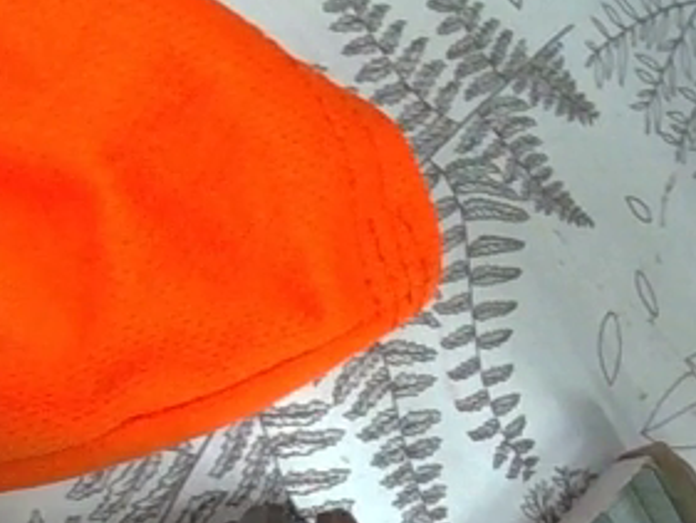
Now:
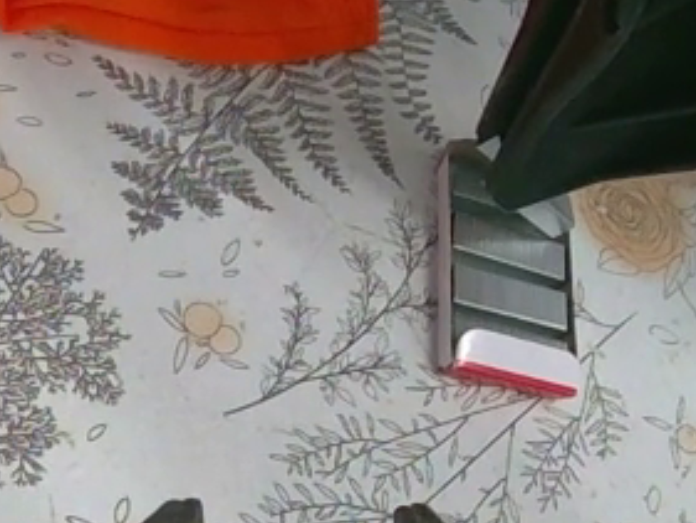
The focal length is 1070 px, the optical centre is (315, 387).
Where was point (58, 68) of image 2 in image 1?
out of view
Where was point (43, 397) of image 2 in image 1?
out of view
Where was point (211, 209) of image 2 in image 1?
out of view
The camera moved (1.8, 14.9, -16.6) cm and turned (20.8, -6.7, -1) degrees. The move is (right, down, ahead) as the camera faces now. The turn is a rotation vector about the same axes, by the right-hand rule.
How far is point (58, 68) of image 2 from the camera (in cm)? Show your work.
Same point in image 1: out of view, so can't triangulate
Depth ≈ 27.9 cm
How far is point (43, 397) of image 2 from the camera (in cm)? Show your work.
Same point in image 1: out of view, so can't triangulate
Depth ≈ 24.5 cm
